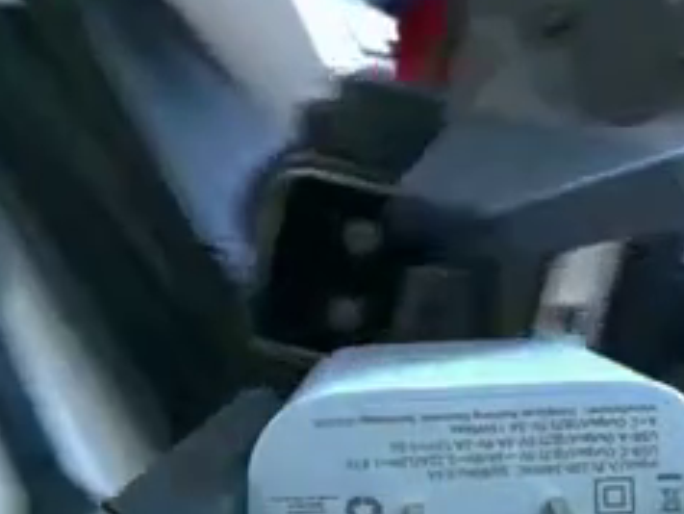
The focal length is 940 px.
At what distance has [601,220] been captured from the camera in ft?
0.390

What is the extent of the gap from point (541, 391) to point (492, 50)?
0.302 feet

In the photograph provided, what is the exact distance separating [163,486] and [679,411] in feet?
0.152

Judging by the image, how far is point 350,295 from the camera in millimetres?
207

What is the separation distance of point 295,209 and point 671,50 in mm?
87

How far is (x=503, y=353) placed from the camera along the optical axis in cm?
10.5

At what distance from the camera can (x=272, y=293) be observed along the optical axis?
20.5 cm

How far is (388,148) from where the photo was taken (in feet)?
0.679

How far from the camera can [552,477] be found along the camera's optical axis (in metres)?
0.083

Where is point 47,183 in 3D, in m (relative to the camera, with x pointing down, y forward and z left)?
(-0.197, 2.596, 0.789)

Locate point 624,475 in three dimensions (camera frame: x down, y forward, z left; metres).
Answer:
(0.020, 0.083, -0.026)

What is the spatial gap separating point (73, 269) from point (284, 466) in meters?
2.663

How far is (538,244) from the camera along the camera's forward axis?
0.115 m

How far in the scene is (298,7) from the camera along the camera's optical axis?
2710mm

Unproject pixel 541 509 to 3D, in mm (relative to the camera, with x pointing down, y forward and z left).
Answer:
(23, 83, -18)

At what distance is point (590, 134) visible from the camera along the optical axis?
0.447 feet
